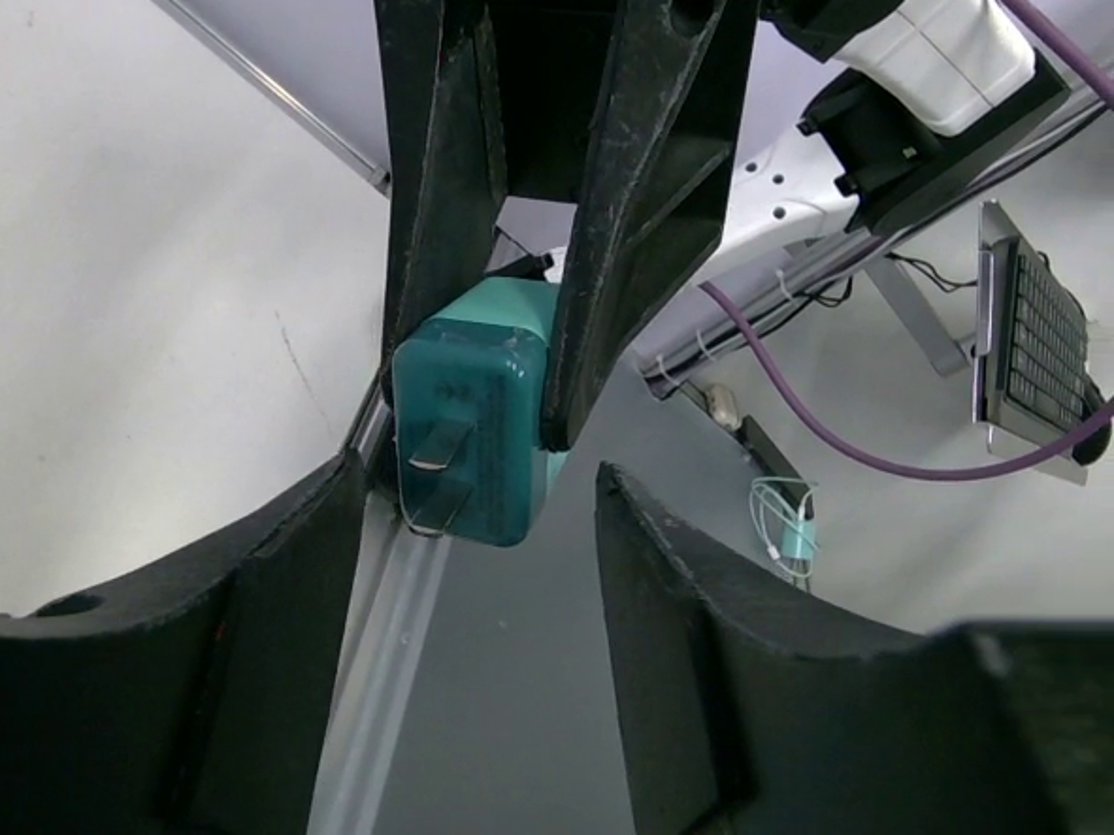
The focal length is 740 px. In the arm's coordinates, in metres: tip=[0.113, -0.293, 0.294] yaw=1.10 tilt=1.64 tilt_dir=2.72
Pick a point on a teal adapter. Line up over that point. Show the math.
Teal adapter: at (475, 468)
Going straight down, the gripper lands at: (478, 475)
Gap right in the picture ≈ -0.010 m
Gap up in the picture ≈ -0.009 m
Picture right, in the arm's axes = (cos(yaw), sin(yaw)) = (cos(1.10), sin(1.10)) = (0.454, 0.891)
Picture up, in the arm's axes = (-sin(yaw), cos(yaw)) = (-0.891, 0.454)
Move = gap right × picture right + gap up × picture up = -0.010 × (0.454, 0.891) + (-0.009) × (-0.891, 0.454) = (0.003, -0.013) m
New position = tip + move = (0.113, -0.293) + (0.003, -0.013) = (0.116, -0.306) m
Distance to move = √(0.003² + (-0.013)²) = 0.013 m
Lined up already (within 0.02 m)? 0.013 < 0.02, so yes
